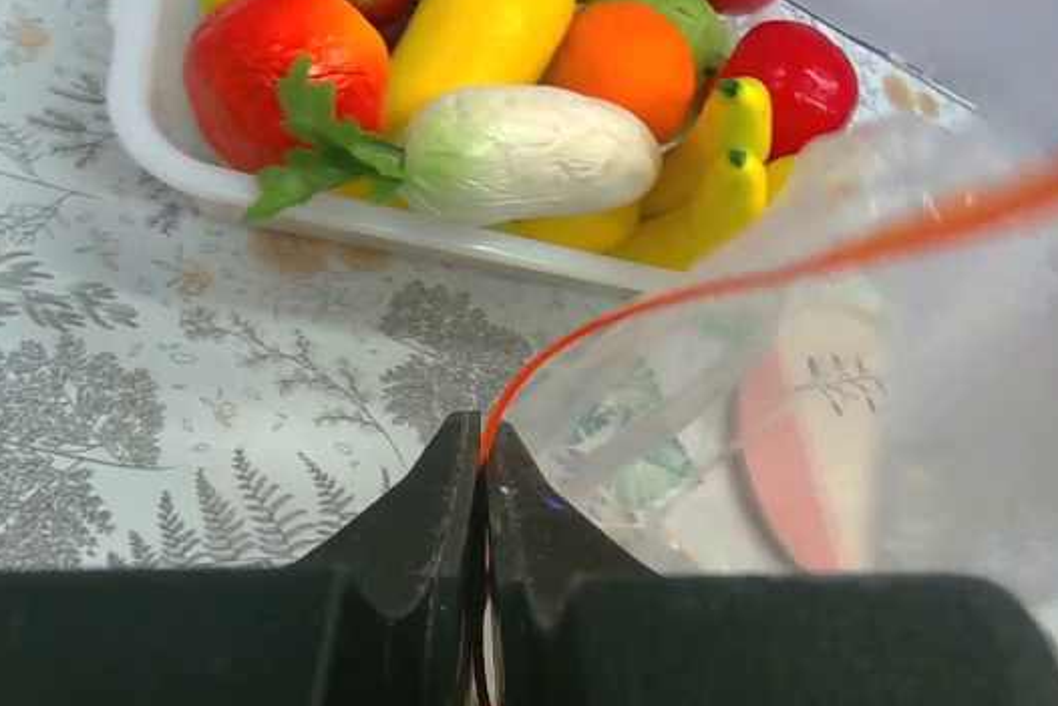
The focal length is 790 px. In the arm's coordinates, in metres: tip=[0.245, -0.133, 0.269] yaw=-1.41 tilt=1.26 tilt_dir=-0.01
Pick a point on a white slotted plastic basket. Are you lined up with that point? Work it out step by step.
White slotted plastic basket: at (163, 95)
Spot straight below the gripper: (225, 545)
Gap right in the picture ~ -0.060 m
Gap up in the picture ~ 0.161 m
Picture right, in the arm's axes = (cos(yaw), sin(yaw)) = (cos(-1.41), sin(-1.41)) = (0.160, -0.987)
Picture up, in the arm's axes = (-sin(yaw), cos(yaw)) = (0.987, 0.160)
Move = gap right * picture right + gap up * picture up = -0.060 * (0.160, -0.987) + 0.161 * (0.987, 0.160) = (0.149, 0.085) m
New position = tip + move = (0.245, -0.133) + (0.149, 0.085) = (0.394, -0.048) m
Distance to move = sqrt(0.149**2 + 0.085**2) = 0.172 m
Lined up (within 0.02 m)? 0.172 >= 0.02, so no
